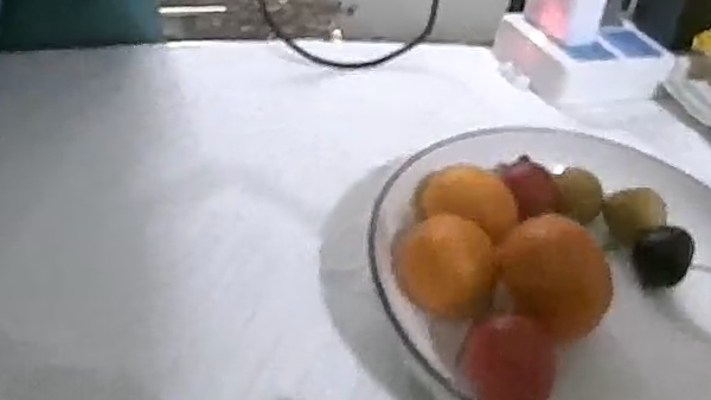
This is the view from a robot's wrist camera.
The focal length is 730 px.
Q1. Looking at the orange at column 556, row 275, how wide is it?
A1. Best guess: 4.2 cm.

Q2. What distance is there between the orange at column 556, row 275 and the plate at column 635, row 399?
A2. I'd say 5.7 cm.

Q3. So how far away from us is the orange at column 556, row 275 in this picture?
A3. Somewhere near 23.2 cm.

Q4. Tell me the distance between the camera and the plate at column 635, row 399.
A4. About 24.9 cm from the camera.

